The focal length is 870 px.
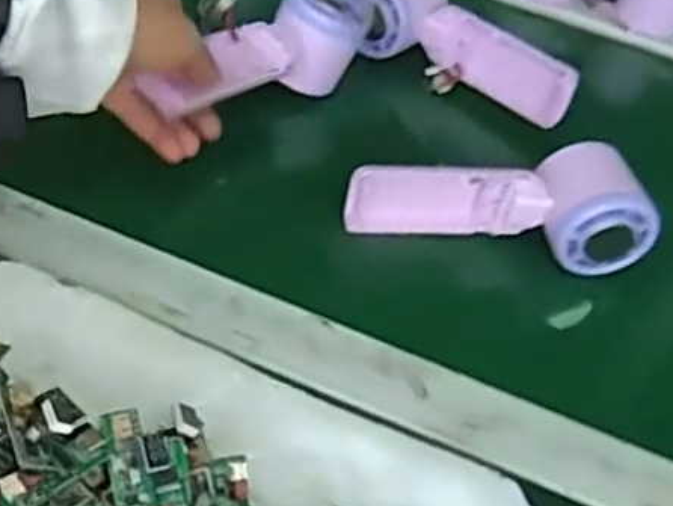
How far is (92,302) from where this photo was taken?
39.9 centimetres

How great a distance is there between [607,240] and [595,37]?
28.7cm

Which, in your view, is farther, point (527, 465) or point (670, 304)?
point (670, 304)

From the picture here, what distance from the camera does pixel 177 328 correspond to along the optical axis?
412mm

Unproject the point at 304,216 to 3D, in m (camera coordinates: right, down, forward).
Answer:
(-0.022, -0.025, 0.587)

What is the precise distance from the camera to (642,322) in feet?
2.832

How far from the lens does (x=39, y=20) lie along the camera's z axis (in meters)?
0.356

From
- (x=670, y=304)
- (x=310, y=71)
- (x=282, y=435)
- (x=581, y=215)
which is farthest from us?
(x=670, y=304)

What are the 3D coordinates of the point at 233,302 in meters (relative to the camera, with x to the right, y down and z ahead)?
(-0.051, 0.024, 0.425)

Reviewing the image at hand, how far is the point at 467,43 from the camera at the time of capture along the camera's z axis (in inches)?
23.28

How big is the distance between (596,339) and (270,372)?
1.827 feet

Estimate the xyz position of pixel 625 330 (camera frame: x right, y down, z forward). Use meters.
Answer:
(0.278, 0.074, 0.871)

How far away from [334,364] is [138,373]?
3.78 inches

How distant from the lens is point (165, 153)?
47.0 cm

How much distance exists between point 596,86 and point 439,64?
19.7 centimetres

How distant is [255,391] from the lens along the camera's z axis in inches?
15.17

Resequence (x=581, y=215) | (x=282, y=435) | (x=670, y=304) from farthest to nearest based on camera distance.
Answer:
(x=670, y=304)
(x=581, y=215)
(x=282, y=435)

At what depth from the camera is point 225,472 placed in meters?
0.330

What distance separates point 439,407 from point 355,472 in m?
0.062

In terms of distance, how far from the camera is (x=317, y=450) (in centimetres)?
37.4

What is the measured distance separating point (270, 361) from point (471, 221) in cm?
15.6

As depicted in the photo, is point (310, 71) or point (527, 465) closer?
point (527, 465)

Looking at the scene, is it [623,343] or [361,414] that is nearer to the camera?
[361,414]
